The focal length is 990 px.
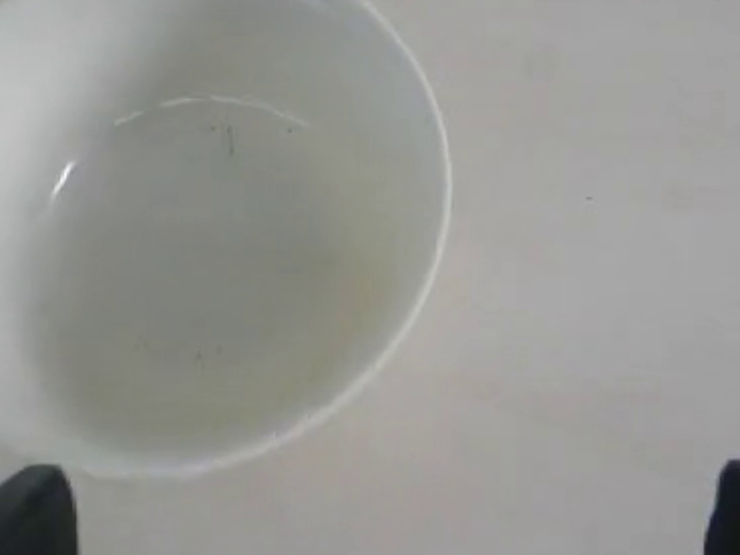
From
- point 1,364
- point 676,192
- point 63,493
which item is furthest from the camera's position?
point 676,192

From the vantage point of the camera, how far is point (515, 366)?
0.838 ft

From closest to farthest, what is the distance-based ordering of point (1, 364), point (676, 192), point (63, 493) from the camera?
point (63, 493), point (1, 364), point (676, 192)

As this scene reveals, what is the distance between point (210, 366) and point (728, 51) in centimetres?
17.2

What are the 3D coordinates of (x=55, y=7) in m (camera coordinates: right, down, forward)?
(-0.076, -0.065, 0.243)

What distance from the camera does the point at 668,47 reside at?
28.5 centimetres

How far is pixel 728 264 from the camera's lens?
0.859 feet

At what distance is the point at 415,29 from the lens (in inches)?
11.43

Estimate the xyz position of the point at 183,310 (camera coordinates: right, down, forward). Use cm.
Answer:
(-4.9, 0.9, 26.5)

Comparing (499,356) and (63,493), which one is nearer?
(63,493)

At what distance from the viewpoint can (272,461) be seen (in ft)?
0.823

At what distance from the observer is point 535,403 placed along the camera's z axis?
25.2 cm

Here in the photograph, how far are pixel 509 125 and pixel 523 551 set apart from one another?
11.6cm

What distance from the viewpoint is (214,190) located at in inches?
10.87

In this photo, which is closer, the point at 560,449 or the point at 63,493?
the point at 63,493

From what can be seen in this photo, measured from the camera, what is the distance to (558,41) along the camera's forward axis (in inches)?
11.30

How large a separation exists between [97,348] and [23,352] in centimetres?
1.8

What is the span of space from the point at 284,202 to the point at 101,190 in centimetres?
5.1

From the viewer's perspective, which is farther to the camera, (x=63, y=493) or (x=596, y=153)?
(x=596, y=153)

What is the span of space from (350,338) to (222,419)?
39mm

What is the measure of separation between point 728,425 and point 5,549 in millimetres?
195

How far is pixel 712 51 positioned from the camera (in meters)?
0.284

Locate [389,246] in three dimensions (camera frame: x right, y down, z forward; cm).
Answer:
(0.5, -0.8, 26.6)
